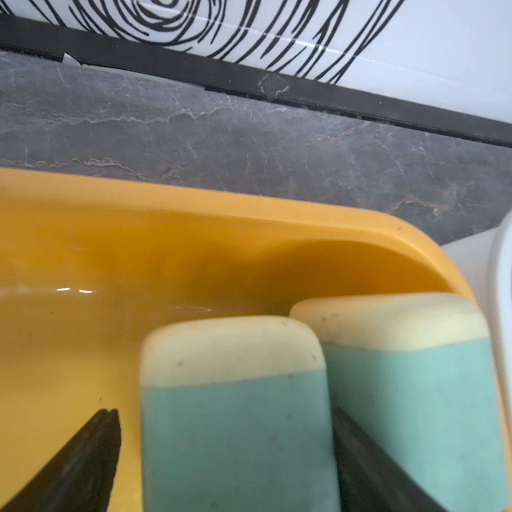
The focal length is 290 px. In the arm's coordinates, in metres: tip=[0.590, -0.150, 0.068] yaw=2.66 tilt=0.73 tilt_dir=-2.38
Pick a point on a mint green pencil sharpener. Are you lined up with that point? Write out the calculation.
Mint green pencil sharpener: pixel (237, 426)
Spot straight below the gripper: (217, 420)
Offset right in the image: about -0.002 m
Offset up in the image: about 0.007 m (measured parallel to the ground, though from here the point appears below the landing spot)
Image right, in the arm's axes = (cos(yaw), sin(yaw)) = (cos(2.66), sin(2.66)) = (-0.886, 0.463)
Image up, in the arm's axes = (-sin(yaw), cos(yaw)) = (-0.463, -0.886)
Move = offset right * image right + offset up * image up = -0.002 * (-0.886, 0.463) + 0.007 * (-0.463, -0.886) = (-0.001, -0.007) m
Target = tip + move = (0.590, -0.150) + (-0.001, -0.007) = (0.589, -0.157) m
Distance to move = sqrt((-0.001)^2 + (-0.007)^2) = 0.007 m
Lined up (within 0.02 m)? 0.007 < 0.02, so yes
